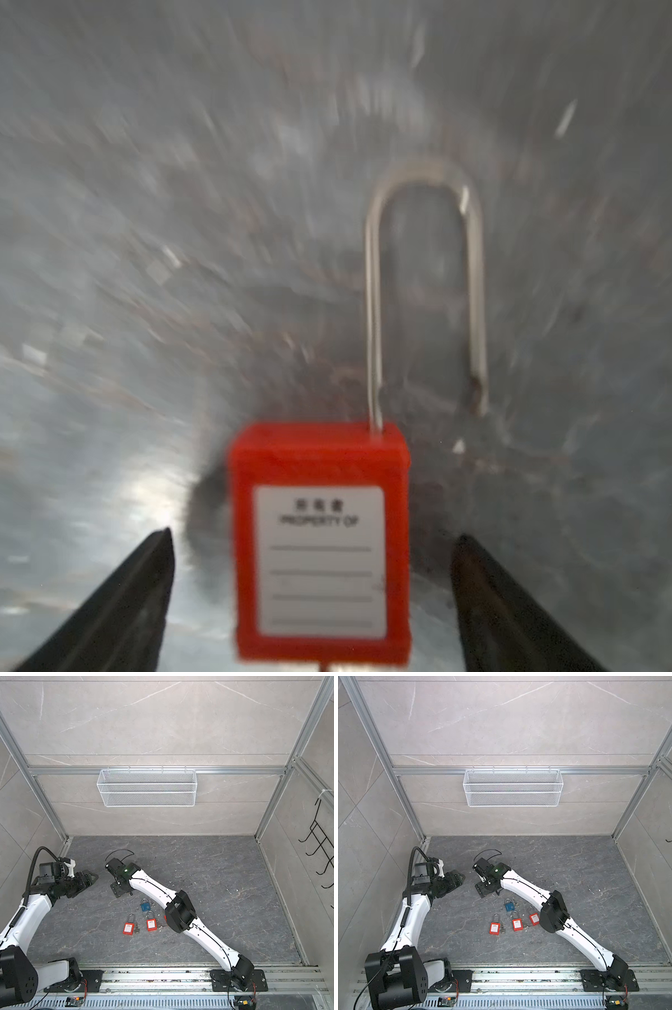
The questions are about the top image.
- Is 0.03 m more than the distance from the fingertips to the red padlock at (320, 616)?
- yes
